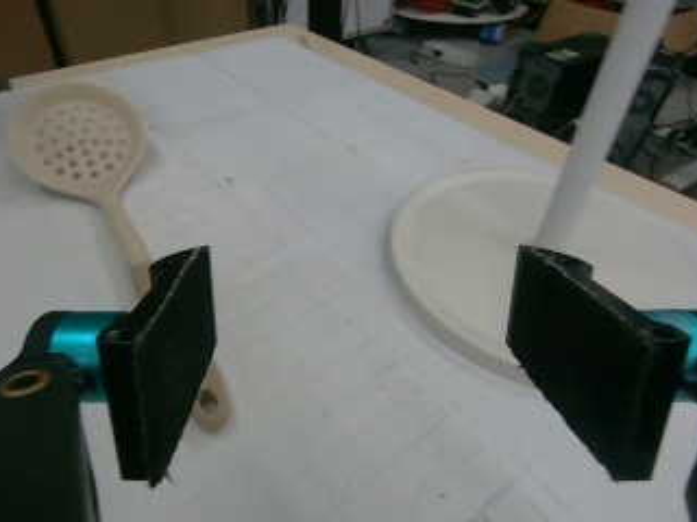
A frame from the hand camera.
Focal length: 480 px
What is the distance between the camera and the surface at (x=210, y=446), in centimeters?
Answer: 21.7
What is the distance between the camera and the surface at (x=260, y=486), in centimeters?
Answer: 20.7
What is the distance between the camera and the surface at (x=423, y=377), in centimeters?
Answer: 25.6
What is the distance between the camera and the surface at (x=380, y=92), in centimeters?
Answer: 53.8
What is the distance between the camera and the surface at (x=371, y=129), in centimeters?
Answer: 47.0
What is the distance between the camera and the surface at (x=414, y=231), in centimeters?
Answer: 33.1
